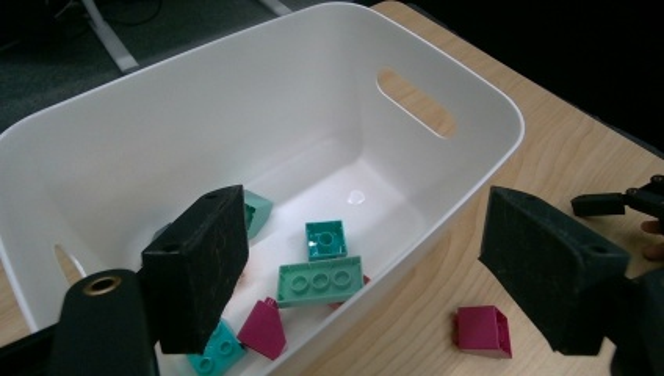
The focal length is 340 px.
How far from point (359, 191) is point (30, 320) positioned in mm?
258

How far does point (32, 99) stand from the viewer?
1.251 metres

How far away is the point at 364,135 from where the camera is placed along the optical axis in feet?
1.135

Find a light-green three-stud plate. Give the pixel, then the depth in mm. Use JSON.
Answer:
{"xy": [318, 281], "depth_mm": 254}

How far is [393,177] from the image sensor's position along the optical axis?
33.7 cm

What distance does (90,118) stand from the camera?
7.72 inches

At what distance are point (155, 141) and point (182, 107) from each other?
0.031 metres

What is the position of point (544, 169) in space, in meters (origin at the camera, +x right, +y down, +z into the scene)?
(0.236, -0.021, 0.376)

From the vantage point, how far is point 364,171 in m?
0.351

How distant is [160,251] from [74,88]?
1612 mm

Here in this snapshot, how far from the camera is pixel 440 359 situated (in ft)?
0.857

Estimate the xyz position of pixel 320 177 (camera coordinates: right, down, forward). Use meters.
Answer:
(-0.013, -0.011, 0.343)

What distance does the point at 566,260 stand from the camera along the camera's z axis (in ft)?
0.223

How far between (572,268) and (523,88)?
0.466 metres

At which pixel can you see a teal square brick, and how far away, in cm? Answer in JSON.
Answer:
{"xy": [326, 238], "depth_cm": 28.5}

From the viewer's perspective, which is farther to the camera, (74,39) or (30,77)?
(74,39)

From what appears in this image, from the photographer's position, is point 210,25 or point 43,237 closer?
point 43,237

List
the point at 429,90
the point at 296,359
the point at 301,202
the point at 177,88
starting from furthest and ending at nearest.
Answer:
the point at 301,202, the point at 429,90, the point at 177,88, the point at 296,359

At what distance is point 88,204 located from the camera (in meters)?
0.224
